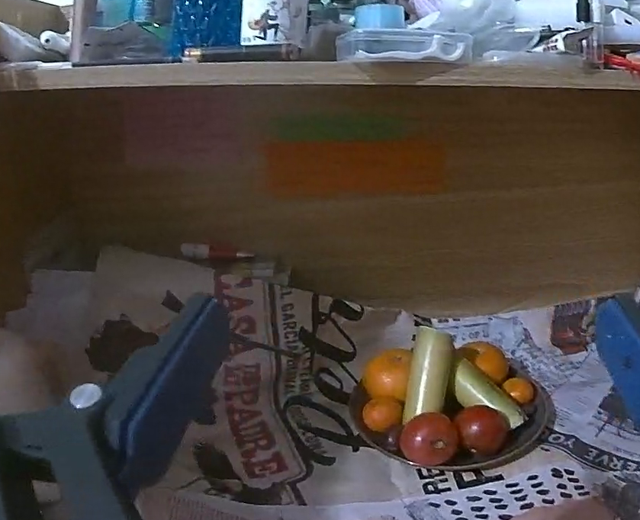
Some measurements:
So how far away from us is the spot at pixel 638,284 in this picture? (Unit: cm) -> 57.3
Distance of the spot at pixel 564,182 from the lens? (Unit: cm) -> 52.5
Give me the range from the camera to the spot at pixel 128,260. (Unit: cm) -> 44.2
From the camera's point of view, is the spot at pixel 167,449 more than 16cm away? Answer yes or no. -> No
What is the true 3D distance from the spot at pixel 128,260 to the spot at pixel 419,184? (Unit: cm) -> 33.4
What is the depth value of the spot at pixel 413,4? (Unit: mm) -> 340
